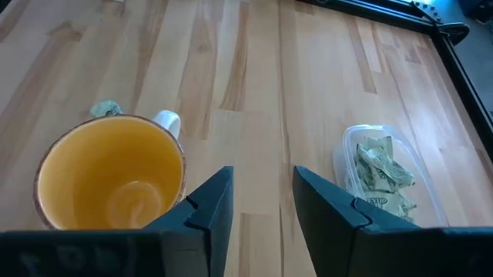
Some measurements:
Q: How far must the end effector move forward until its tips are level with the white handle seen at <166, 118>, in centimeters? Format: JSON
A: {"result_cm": 10.1}
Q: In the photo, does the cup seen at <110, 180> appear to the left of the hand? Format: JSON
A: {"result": true}
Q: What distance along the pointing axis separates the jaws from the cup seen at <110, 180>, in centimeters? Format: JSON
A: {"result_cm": 9.5}
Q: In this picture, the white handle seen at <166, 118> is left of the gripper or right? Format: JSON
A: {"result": "left"}
